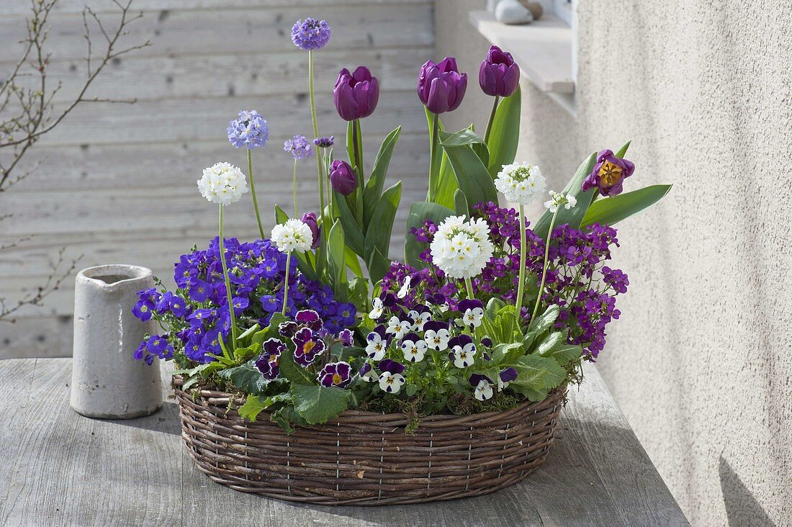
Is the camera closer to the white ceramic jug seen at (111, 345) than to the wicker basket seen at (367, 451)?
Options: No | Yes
No

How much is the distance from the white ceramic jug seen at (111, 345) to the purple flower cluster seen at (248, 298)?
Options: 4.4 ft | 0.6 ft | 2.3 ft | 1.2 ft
0.6 ft

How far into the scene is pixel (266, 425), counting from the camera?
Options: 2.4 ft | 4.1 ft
4.1 ft

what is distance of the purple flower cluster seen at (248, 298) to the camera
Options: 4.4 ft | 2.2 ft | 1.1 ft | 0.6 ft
4.4 ft

